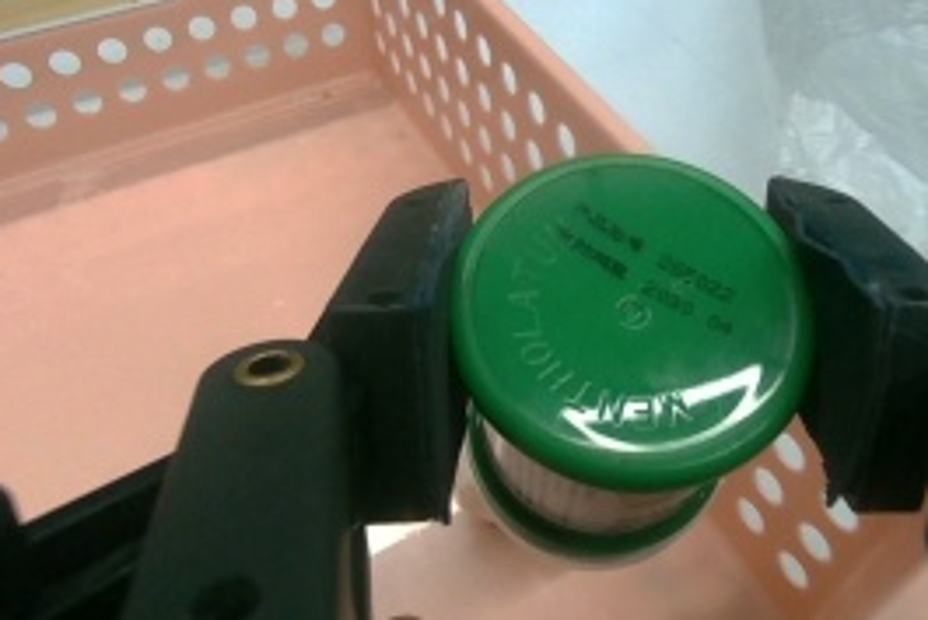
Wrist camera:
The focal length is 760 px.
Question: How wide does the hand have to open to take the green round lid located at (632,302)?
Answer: 34 mm.

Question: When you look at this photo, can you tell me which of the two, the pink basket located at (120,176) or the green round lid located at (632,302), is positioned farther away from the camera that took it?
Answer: The pink basket.

